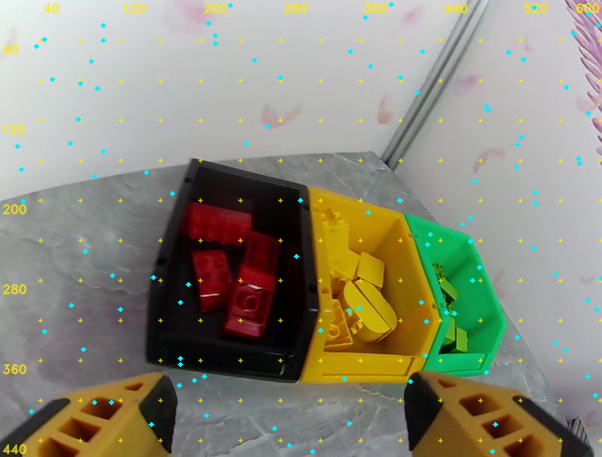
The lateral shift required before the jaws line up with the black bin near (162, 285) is 3.5 inches left.
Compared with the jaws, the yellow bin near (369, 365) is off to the right.
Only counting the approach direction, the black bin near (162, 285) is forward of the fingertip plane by 3.9 inches.
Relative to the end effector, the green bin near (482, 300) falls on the right.
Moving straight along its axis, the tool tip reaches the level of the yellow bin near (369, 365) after 4.3 inches.
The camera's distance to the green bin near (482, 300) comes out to 12.9 inches.
